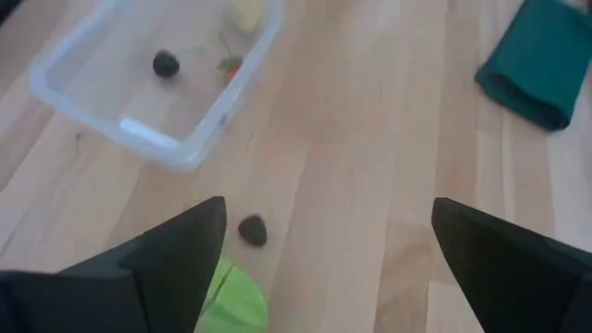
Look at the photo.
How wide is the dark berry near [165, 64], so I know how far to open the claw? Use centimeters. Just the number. 2.5
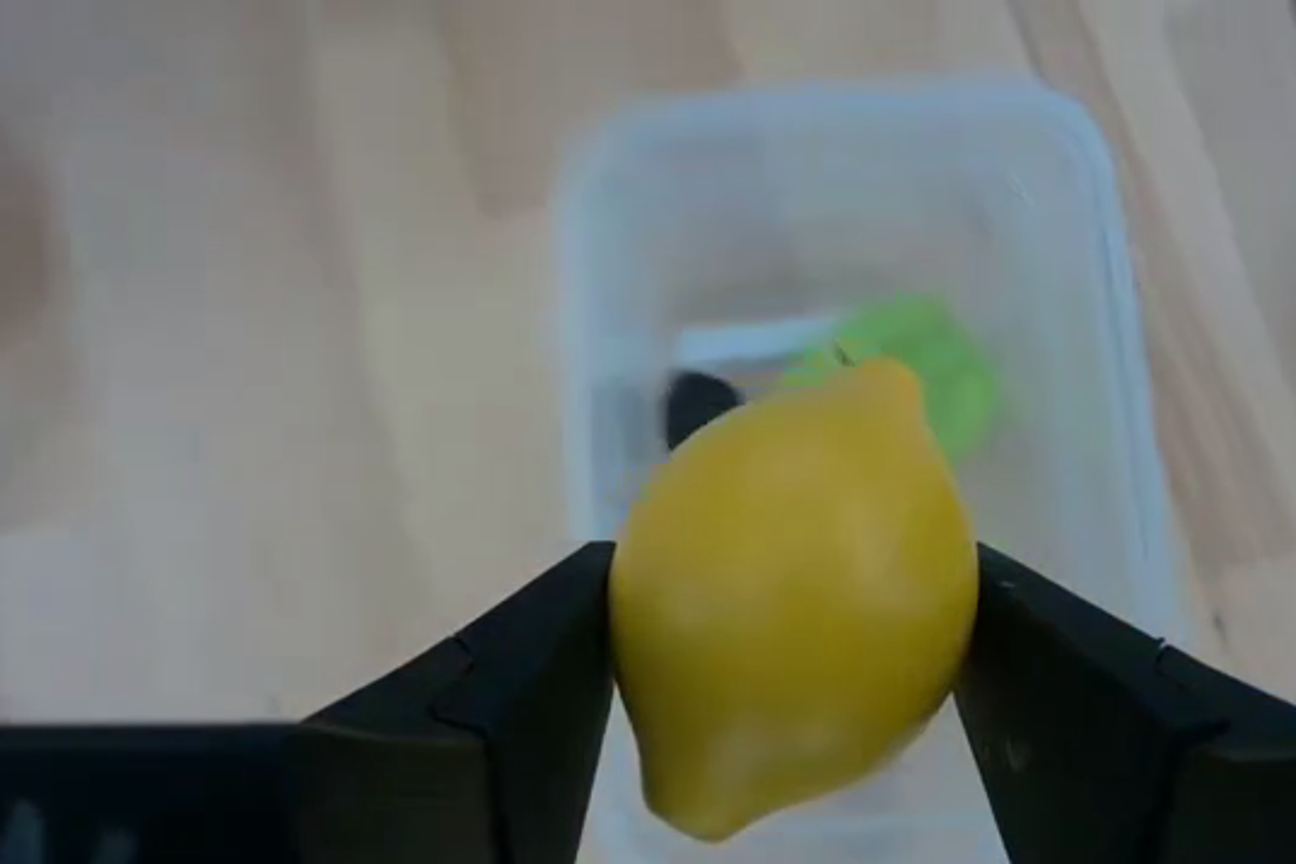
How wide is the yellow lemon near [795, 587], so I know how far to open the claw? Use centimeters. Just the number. 4.3
